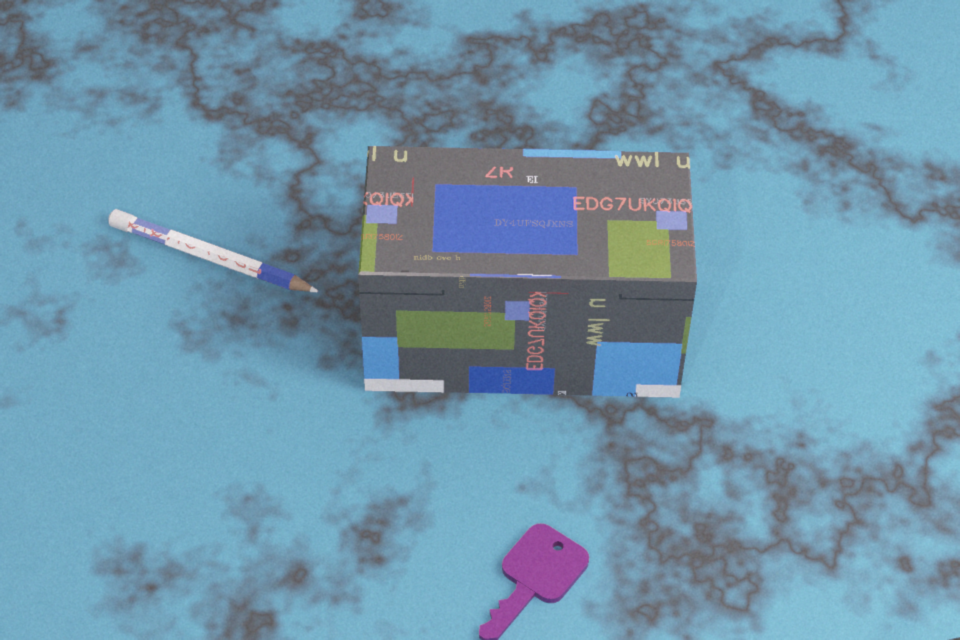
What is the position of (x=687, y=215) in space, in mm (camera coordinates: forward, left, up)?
(711, -75, 38)

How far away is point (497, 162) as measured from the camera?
2.381 ft

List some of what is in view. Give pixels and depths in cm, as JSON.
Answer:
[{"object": "box", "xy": [526, 271], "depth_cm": 69.4}]

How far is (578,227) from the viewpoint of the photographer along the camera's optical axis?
707mm

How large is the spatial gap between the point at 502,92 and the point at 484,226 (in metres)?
0.15

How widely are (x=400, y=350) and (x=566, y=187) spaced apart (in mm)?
86

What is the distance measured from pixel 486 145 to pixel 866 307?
0.17 meters

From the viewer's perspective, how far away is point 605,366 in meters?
0.73

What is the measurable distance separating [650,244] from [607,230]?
0.054 ft

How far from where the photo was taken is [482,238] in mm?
703

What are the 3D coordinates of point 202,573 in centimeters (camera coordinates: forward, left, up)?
(69.9, 9.9, -9.0)

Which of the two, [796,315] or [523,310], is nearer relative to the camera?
[523,310]

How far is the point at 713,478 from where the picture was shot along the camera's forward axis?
72.6 centimetres

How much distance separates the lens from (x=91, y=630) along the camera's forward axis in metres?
0.69

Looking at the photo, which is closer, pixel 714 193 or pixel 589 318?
pixel 589 318

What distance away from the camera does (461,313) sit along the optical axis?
710 mm

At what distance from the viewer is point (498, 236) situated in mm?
704
